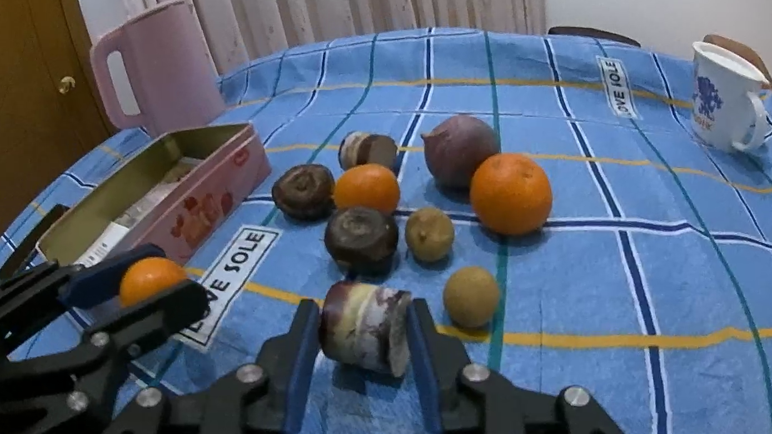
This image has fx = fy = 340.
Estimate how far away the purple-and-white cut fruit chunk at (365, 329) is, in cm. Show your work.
True size ≈ 3.1 cm
Edge pixels: (358, 368), (374, 284)
Size in the image = √((374 - 358)² + (368 - 284)²) = 86 px
Depth = focal length · true size / size in the image = 340 · 3.1 / 86 = 12.3 cm
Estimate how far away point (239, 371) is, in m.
0.08
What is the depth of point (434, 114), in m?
0.32
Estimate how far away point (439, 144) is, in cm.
19.6
